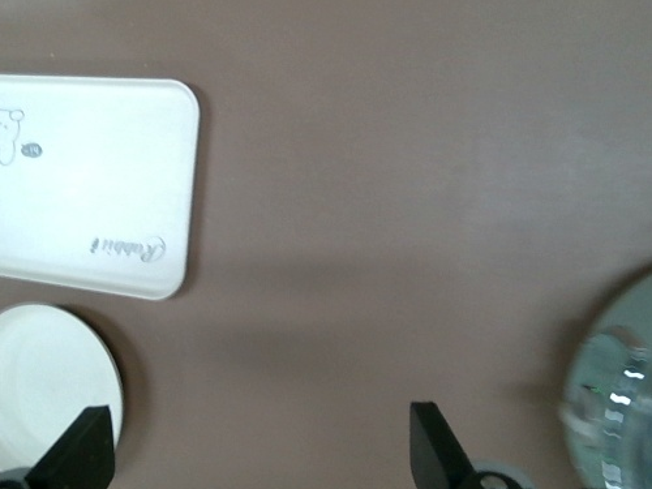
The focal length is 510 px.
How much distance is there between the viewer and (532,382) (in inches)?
17.26

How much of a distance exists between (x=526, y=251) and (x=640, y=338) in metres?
0.116

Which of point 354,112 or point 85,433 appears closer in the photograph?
point 85,433

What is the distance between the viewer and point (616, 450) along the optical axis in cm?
32.4

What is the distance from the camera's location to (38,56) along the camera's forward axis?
52.1cm

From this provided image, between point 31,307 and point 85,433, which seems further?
point 31,307

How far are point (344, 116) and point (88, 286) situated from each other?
0.317 meters

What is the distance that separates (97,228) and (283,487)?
31.9 cm

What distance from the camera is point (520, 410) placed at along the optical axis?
44.1cm

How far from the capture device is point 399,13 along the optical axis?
0.446 meters

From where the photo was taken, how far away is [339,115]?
0.460 meters

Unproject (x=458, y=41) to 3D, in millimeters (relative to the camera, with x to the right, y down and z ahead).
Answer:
(114, -176, 437)

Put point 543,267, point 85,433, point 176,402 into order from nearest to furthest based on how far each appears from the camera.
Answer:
1. point 85,433
2. point 543,267
3. point 176,402

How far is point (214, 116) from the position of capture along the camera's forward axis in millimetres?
484

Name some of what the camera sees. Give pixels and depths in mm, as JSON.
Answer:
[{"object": "plate", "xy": [42, 382], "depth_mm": 536}, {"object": "tray", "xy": [71, 181], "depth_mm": 516}]

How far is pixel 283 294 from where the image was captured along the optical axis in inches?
18.84

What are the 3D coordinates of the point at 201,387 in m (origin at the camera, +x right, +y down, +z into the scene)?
(-0.124, 0.143, 0.500)

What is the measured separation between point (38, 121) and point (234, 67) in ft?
0.755
